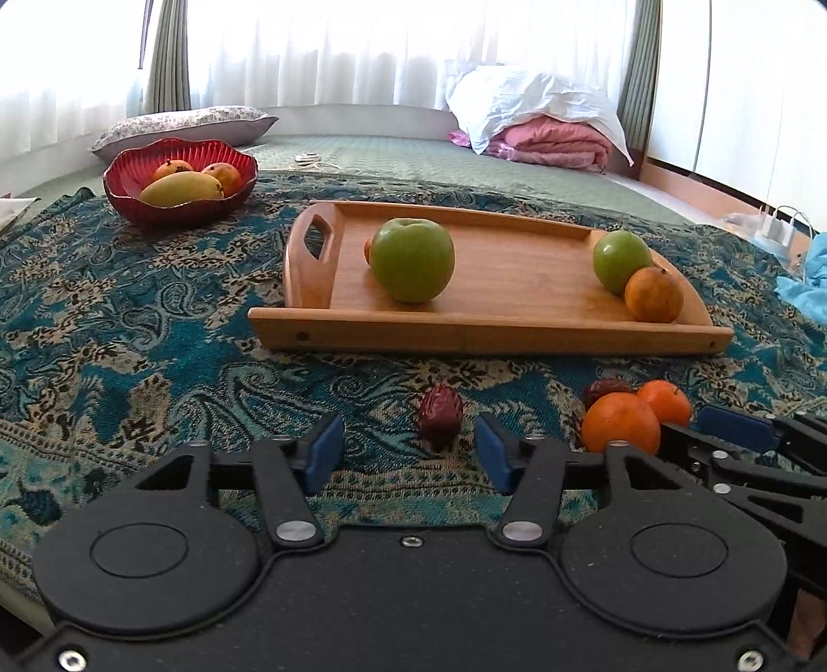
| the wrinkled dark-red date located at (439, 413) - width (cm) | 2 |
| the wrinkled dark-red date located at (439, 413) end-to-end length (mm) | 32 |
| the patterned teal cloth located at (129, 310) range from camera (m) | 0.24 |
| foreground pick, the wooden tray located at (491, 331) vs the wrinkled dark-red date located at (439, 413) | wrinkled dark-red date |
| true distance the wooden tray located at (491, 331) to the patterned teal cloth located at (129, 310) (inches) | 11 |
